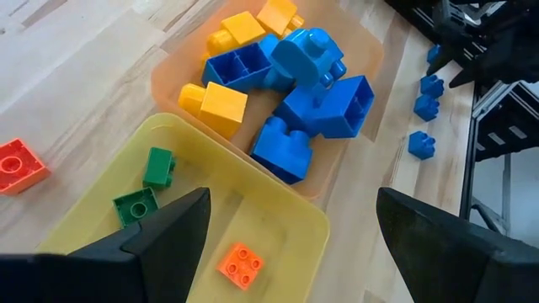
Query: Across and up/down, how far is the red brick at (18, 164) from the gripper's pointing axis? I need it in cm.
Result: 20.8 left, 2.4 down
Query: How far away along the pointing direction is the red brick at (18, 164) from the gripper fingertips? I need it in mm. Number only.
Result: 98
